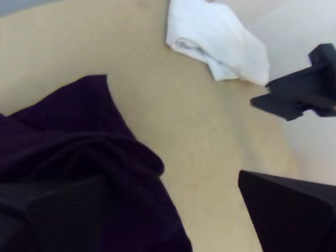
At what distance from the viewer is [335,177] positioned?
1.03 m

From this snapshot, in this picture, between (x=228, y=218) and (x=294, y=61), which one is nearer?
(x=228, y=218)

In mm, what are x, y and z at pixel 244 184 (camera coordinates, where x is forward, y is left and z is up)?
(99, -41, -32)

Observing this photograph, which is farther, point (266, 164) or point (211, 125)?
point (266, 164)

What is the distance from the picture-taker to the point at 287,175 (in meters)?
0.53

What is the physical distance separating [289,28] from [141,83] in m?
1.65

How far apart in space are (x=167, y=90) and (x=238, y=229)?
12.77 inches

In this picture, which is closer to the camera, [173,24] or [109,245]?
[109,245]

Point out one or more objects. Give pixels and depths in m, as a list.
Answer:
- dark cloth (148, 219): 0.267 m

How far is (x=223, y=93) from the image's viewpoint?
0.43 metres

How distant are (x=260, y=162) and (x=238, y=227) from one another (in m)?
0.17

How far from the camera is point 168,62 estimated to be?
367 mm

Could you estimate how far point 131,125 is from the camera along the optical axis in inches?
11.75

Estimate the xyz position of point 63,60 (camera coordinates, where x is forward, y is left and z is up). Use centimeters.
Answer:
(25.9, 15.8, 9.7)

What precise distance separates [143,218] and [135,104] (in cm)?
17.3

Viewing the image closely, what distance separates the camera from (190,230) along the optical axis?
30.8 cm

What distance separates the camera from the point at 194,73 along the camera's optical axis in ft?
1.30

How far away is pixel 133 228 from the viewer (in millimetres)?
255
